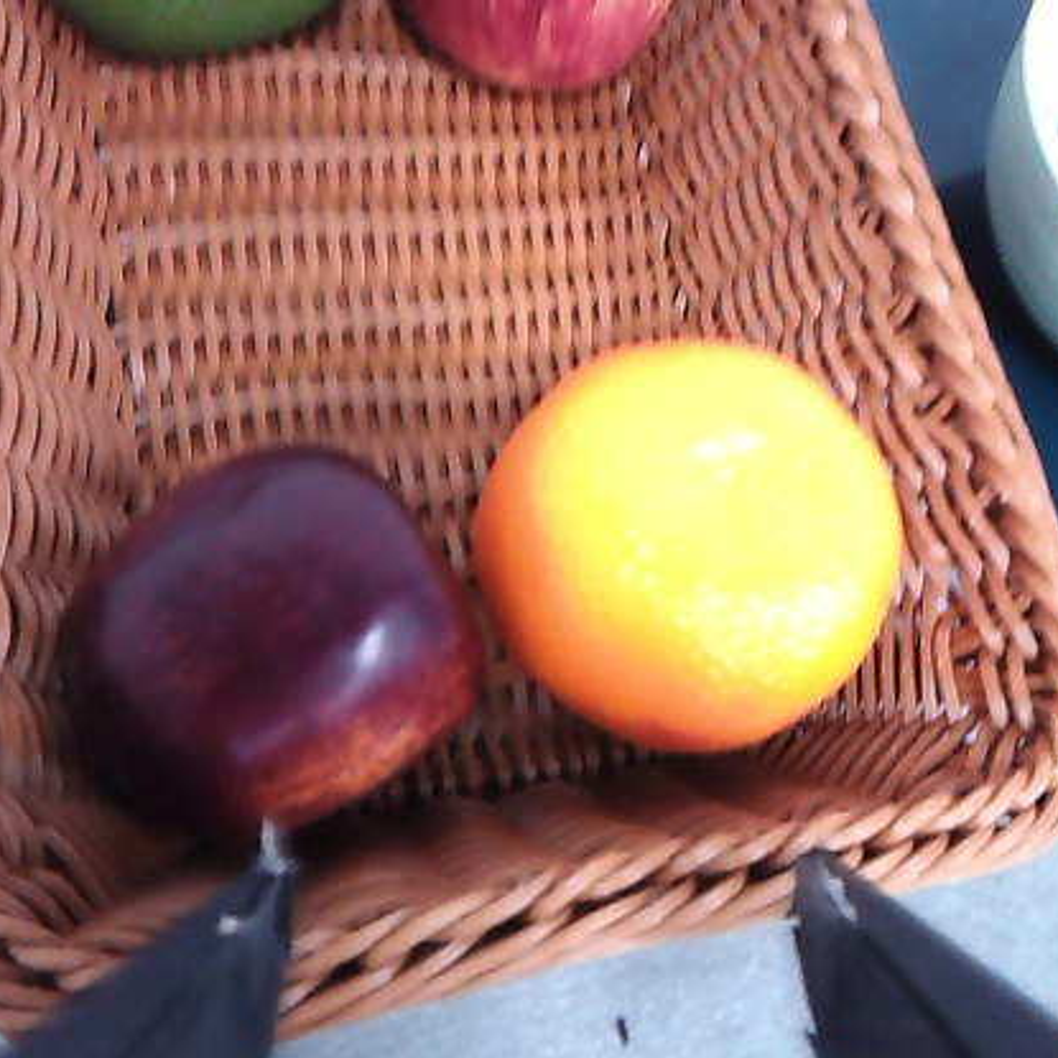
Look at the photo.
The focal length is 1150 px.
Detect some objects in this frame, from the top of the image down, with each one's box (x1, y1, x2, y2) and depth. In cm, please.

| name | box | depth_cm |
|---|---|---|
| orange fruit | [474, 342, 902, 752] | 19.0 |
| dark red apple | [64, 449, 482, 841] | 17.2 |

